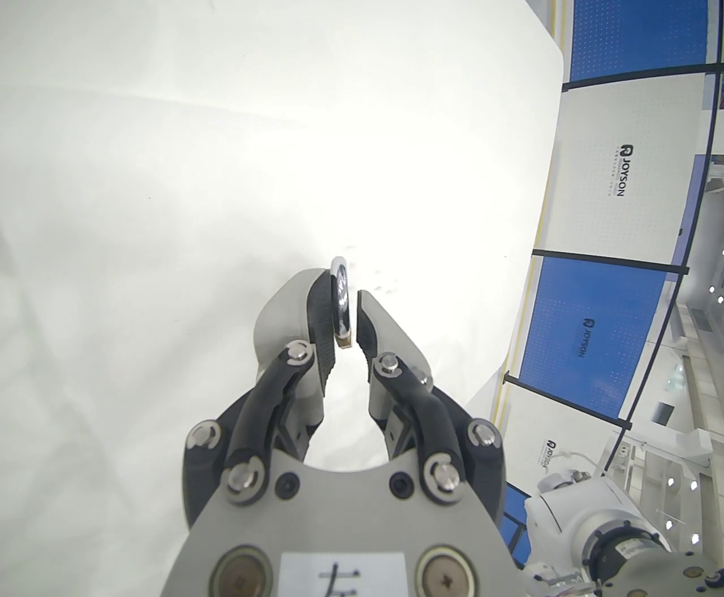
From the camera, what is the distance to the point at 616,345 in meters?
2.252

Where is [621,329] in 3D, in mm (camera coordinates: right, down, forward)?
(2339, 264, 2212)

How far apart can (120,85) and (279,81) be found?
2.71 inches

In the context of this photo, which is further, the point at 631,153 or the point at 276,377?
the point at 631,153

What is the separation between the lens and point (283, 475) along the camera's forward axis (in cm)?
6.3

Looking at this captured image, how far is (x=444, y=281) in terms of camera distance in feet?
0.994

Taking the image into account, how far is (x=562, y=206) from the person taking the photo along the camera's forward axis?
236.0cm

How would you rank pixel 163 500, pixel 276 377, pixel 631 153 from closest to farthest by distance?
pixel 276 377 → pixel 163 500 → pixel 631 153

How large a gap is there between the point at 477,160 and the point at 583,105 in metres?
2.835

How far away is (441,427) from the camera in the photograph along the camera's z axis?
6.9cm

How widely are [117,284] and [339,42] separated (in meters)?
0.168

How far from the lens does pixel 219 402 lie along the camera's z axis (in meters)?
0.156

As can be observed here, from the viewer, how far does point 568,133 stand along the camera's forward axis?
2.151 metres

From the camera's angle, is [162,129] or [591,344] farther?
[591,344]

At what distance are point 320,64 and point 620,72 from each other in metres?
3.032

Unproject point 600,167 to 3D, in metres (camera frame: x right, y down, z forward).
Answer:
(2.026, -1.071, 2.056)

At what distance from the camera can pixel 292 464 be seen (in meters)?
0.064

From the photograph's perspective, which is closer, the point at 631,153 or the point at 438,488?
the point at 438,488

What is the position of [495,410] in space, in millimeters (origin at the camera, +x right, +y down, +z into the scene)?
(1668, 1299, 3095)

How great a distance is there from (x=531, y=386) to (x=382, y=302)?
11.229 ft

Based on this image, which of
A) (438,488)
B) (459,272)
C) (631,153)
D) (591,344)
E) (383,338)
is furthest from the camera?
(591,344)

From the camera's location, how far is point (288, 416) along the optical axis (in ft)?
0.255

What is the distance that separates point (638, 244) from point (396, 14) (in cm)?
297.5
